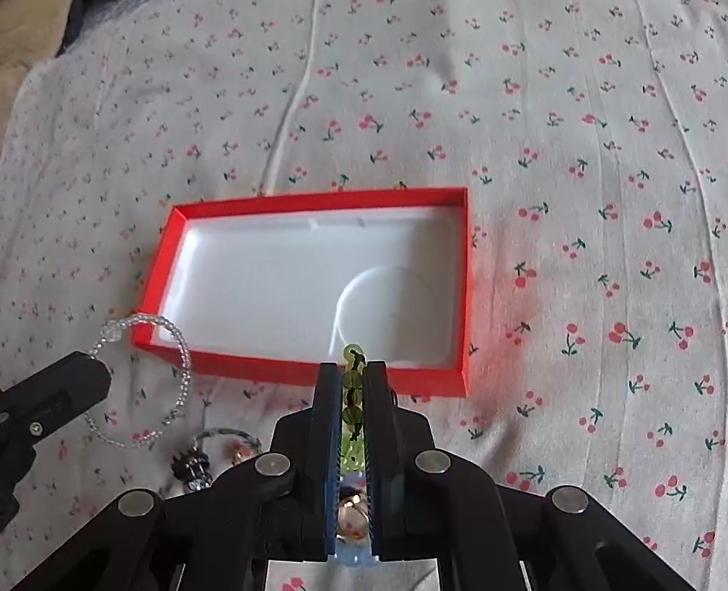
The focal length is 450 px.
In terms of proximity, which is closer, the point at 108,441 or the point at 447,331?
the point at 447,331

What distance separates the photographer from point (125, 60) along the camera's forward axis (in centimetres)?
43.8

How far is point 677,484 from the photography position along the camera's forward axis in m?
0.167

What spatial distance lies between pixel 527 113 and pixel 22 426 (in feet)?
1.071

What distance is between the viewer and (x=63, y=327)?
321 mm

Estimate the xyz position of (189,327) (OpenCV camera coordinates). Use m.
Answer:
(-0.102, 0.020, 0.246)

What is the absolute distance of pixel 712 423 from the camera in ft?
0.562

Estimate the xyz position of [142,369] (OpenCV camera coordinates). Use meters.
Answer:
(-0.154, 0.054, 0.281)

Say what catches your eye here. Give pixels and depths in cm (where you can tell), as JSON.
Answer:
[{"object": "green bead bracelet", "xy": [353, 403]}, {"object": "cherry-print bedspread", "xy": [655, 224], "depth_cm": 22.2}]

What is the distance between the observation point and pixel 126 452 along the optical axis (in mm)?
260

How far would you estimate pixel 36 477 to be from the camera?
27.1 centimetres

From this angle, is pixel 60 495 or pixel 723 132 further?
pixel 60 495

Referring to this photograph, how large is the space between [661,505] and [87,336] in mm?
401

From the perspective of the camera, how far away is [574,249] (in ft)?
0.772

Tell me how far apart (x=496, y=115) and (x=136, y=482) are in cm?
34.7

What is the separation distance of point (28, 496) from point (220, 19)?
0.505 metres

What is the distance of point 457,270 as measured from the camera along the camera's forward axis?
0.211 m

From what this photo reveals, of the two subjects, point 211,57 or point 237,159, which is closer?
point 237,159
